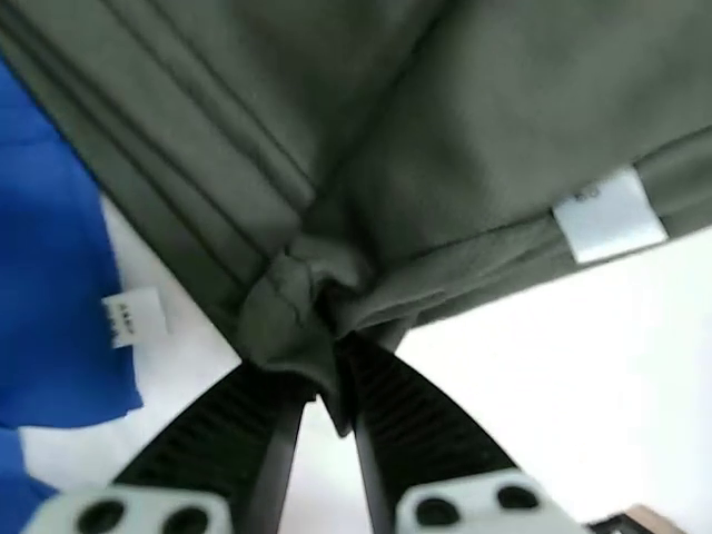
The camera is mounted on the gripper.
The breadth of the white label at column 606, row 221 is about 2 cm.
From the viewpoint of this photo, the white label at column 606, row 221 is 12 cm away.
